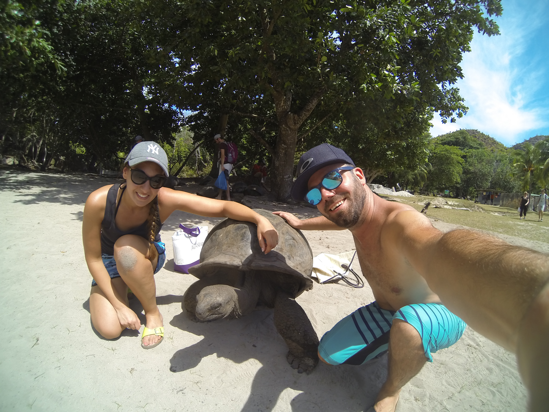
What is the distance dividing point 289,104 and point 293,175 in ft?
24.7

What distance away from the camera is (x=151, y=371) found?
1.76 meters

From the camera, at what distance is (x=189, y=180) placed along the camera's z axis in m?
13.5

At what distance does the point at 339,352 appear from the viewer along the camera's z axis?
1783 mm

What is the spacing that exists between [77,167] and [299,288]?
20573 millimetres

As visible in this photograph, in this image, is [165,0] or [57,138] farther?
[57,138]

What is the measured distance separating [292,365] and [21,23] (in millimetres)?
7987

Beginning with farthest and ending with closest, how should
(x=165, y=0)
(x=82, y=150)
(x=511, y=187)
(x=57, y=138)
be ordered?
(x=511, y=187) > (x=82, y=150) > (x=57, y=138) > (x=165, y=0)

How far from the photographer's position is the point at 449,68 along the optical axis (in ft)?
24.5

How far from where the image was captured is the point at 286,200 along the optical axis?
9.32 m

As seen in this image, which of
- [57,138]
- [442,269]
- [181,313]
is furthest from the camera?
[57,138]

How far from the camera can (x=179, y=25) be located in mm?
6949

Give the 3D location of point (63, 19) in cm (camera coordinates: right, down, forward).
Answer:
(-584, -514, 772)

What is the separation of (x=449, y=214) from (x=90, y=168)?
68.0ft

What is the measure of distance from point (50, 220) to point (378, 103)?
7.16 meters

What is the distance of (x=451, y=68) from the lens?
761cm

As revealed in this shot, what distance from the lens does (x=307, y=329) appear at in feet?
6.47

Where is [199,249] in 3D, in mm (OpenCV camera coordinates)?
(-885, 508, 3295)

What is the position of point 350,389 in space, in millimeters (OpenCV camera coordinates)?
(483, 1161, 1768)

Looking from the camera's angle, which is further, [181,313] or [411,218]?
[181,313]

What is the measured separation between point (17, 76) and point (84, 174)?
21.1 feet

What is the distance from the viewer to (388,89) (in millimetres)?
5961

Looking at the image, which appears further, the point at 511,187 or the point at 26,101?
the point at 511,187
